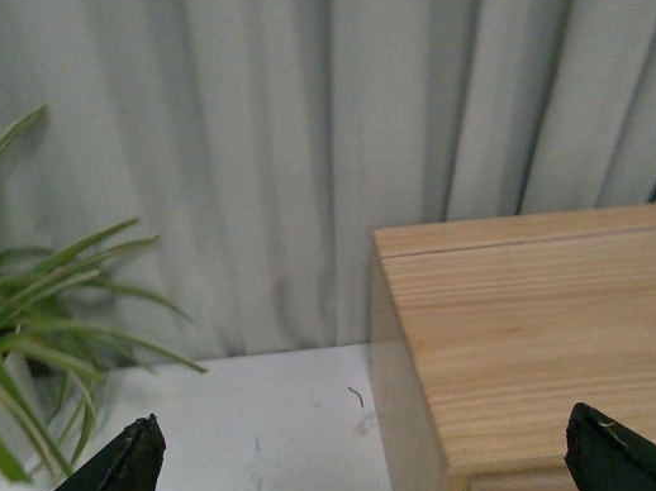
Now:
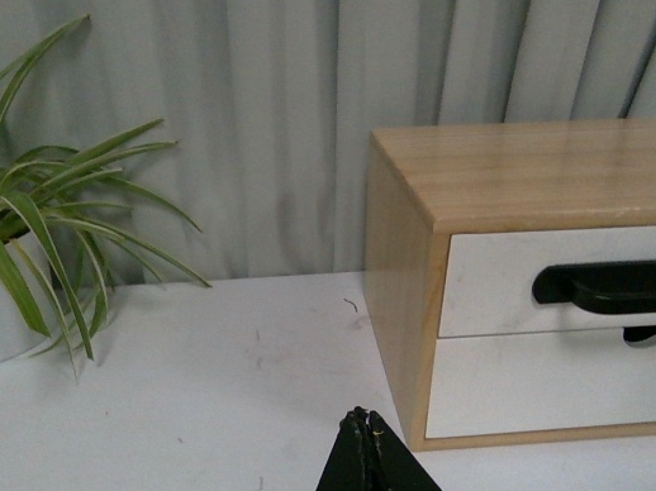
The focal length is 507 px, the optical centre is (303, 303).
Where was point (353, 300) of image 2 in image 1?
[359, 389]
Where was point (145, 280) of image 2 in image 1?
[137, 362]
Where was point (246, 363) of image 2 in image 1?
[245, 486]
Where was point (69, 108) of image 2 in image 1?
[33, 208]
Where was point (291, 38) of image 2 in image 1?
[279, 127]
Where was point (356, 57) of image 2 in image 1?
[354, 146]
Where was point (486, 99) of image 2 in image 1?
[504, 175]
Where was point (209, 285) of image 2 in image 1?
[205, 369]
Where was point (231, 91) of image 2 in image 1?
[213, 184]
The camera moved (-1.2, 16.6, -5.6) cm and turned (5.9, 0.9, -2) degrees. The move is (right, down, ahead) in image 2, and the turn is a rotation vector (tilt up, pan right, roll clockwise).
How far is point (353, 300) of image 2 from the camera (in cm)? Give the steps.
Match in image 1: (359, 389)
Lens distortion: small
Corrected for the turn = (359, 389) rotated by (-5.9, -0.9, 2) degrees = (348, 445)
Parallax in y = 445 - 300 = 145 px
Pixels from centre = 445 - 303 = 142 px
Depth = (focal length · move down - pixels from centre · move ahead) / parallax = (507 · 16.6 - 142 · (-5.6)) / 145 = (8416.2 - (-795.2)) / 145 = 9211.4 / 145 = 63.5 cm
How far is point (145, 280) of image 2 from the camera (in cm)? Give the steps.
Match in image 1: (137, 362)
Lens distortion: small
Corrected for the turn = (137, 362) rotated by (-5.9, -0.9, 2) degrees = (122, 410)
Parallax in y = 410 - 280 = 130 px
Pixels from centre = 410 - 303 = 107 px
Depth = (focal length · move down - pixels from centre · move ahead) / parallax = (507 · 16.6 - 107 · (-5.6)) / 130 = (8416.2 - (-599.2)) / 130 = 9015.4 / 130 = 69.3 cm
